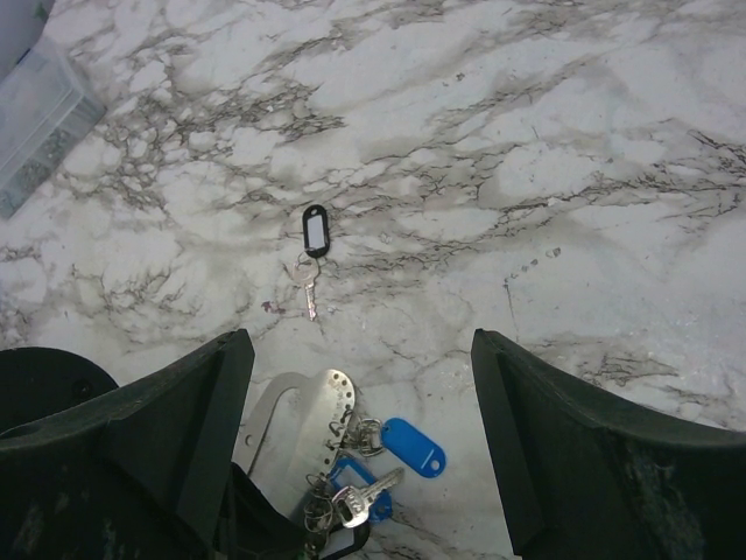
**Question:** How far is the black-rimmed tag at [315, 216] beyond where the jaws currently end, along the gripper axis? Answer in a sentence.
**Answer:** The black-rimmed tag at [315, 216] lies ahead of the gripper tips, along the gripper axis, by 20.9 cm.

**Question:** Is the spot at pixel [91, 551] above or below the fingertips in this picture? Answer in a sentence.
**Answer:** In the picture, the spot at pixel [91, 551] is below the fingertips.

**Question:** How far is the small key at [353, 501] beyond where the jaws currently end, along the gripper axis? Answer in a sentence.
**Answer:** The small key at [353, 501] lies ahead of the gripper tips, along the gripper axis, by 0.5 cm.

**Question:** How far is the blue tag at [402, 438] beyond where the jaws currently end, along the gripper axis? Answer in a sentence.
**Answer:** The blue tag at [402, 438] lies ahead of the gripper tips, along the gripper axis, by 3.8 cm.

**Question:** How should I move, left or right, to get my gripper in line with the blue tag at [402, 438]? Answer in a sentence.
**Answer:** Relative to my fingers, the blue tag at [402, 438] is on my right.

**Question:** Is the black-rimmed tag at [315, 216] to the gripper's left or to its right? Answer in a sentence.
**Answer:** To grasp the black-rimmed tag at [315, 216], the jaws have to slide left.

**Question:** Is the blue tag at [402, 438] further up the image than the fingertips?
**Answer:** No.

